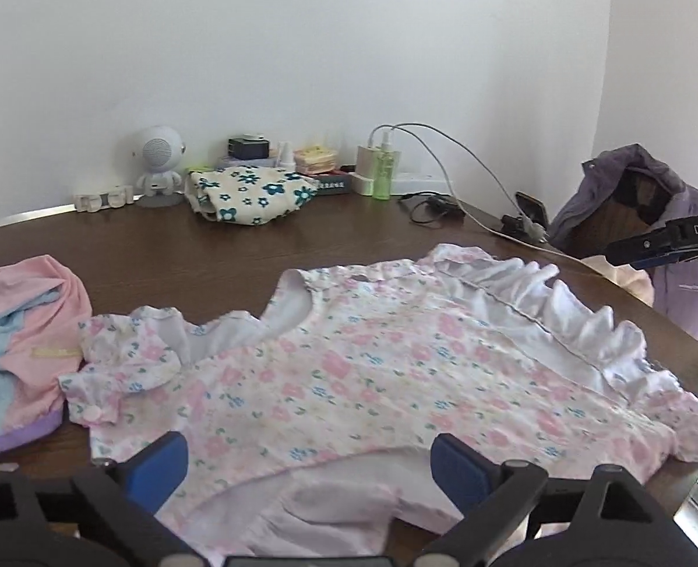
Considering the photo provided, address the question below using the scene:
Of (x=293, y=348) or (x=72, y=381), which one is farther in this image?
(x=293, y=348)

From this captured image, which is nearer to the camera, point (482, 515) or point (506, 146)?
point (482, 515)

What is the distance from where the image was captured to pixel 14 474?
7.0cm

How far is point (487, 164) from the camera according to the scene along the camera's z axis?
41.71 inches

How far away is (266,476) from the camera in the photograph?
8.61 inches

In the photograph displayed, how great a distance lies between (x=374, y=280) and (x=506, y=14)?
87.7 centimetres

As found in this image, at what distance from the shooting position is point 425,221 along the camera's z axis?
688mm

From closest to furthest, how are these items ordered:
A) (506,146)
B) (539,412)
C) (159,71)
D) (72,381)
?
(72,381)
(539,412)
(159,71)
(506,146)

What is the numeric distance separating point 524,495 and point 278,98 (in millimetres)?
789

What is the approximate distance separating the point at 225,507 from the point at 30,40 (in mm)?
737

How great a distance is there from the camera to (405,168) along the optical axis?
3.121 feet

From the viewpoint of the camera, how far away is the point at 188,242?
1.718 feet

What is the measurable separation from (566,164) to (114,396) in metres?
1.363

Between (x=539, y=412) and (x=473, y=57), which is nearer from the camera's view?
(x=539, y=412)

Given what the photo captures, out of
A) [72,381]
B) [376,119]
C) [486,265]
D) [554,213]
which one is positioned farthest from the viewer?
[554,213]

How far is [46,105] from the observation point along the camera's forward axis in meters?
0.539

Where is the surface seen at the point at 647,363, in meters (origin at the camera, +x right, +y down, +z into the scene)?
(0.308, 0.070, 0.360)

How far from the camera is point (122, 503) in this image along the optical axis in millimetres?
68

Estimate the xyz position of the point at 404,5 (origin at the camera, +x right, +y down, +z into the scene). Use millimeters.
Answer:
(126, -582, 761)

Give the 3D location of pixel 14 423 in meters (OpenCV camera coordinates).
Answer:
(-0.210, 0.082, 0.201)

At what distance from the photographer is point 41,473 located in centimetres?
19.3

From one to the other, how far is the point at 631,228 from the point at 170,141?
3.244 feet

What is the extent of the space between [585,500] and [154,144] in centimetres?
69.9
